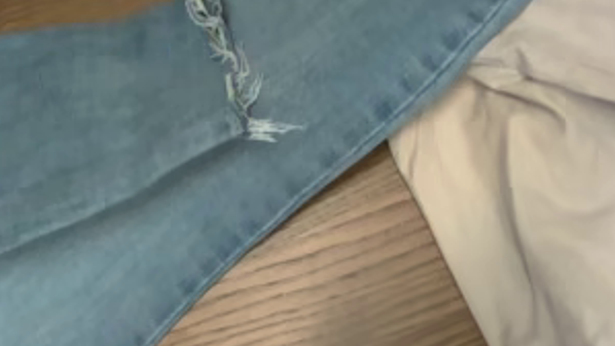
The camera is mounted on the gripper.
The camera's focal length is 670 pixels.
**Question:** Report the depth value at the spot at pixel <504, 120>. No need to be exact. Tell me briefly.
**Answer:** In this image, the depth of the spot at pixel <504, 120> is roughly 14 inches.

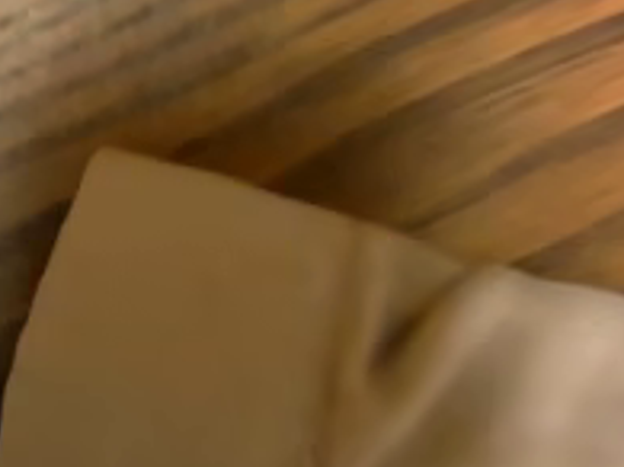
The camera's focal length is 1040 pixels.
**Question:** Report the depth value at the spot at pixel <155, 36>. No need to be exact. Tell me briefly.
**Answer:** In this image, the depth of the spot at pixel <155, 36> is roughly 5 inches.

